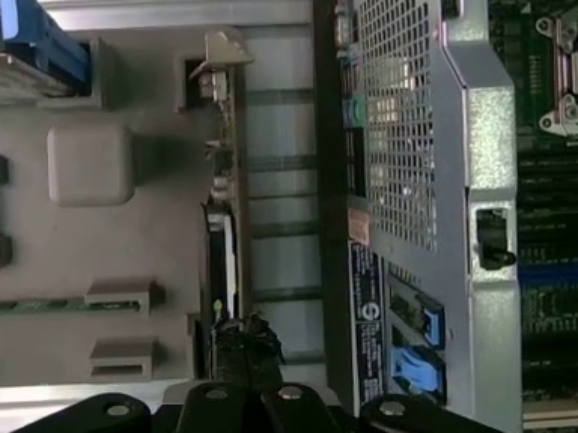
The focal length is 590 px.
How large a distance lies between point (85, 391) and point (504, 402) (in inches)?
9.73

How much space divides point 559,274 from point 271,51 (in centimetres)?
21.3

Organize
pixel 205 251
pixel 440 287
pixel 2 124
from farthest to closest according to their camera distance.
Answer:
pixel 2 124 → pixel 205 251 → pixel 440 287

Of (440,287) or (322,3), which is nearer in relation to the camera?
(440,287)

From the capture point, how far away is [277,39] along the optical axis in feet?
1.138

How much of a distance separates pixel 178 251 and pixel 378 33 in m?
0.166

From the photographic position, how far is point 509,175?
0.198 m

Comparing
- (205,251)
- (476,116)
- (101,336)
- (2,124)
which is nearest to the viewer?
(476,116)

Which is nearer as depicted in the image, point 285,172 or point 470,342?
point 470,342

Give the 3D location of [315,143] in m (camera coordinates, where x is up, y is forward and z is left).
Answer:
(0.042, 0.344, -0.015)

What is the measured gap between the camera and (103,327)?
344 mm

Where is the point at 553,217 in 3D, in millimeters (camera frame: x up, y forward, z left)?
(0, 366, -152)

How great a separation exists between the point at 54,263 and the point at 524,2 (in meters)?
0.311

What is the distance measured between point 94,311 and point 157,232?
5.8 cm

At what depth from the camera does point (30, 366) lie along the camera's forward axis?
0.340m

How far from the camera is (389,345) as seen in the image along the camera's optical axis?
353mm

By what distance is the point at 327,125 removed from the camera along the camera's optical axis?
1.116 ft

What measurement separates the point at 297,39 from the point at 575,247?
204 millimetres

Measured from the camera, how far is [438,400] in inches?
9.08

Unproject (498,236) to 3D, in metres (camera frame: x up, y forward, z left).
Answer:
(-0.006, 0.201, -0.067)

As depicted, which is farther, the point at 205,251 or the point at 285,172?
the point at 285,172

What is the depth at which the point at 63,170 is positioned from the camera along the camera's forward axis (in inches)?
7.77

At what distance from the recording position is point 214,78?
0.857 ft
